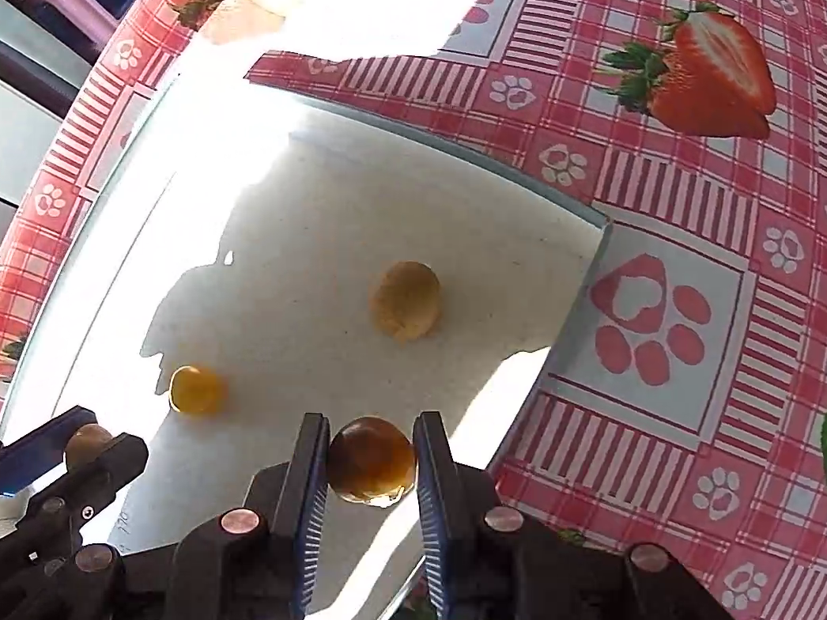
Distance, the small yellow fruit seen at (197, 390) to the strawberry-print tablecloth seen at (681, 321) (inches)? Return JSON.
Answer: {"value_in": 7.2}
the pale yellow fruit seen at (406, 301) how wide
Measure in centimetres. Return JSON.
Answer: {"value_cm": 2.4}
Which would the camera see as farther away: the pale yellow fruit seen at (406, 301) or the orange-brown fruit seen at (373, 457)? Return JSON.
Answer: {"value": "pale yellow fruit"}
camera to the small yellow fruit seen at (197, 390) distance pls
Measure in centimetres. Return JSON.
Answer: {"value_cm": 18.2}
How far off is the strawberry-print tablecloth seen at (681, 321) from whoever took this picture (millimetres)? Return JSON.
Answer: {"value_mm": 145}
